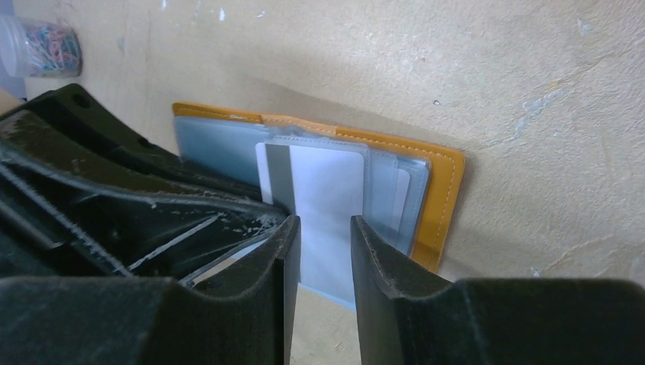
How far away does the point at [217, 207] sit from the point where this was shot? Answer in inches.

6.3 in

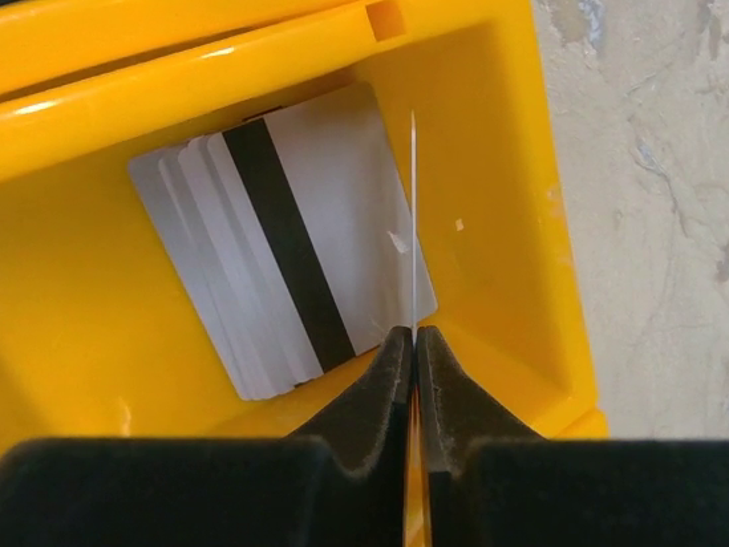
How far away does the point at [655, 19] sit from the point where this was shot? Answer in inches.

9.2 in

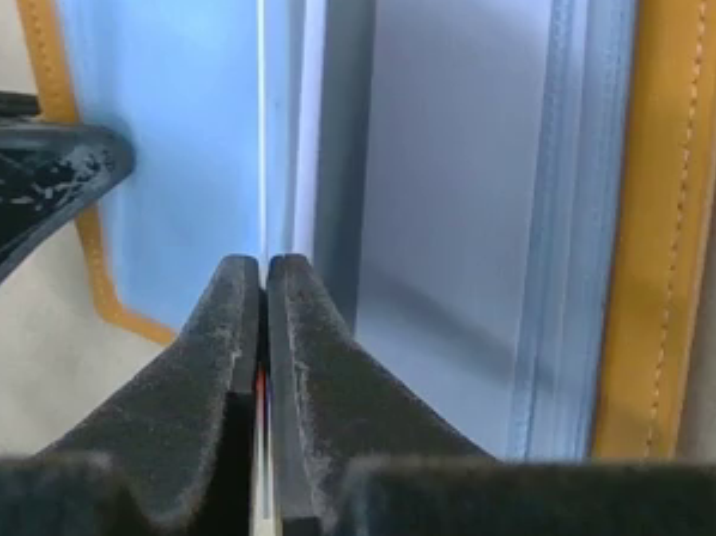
How far away does the point at [674, 324] sit from the point where this was shot? Answer in inches.

6.3 in

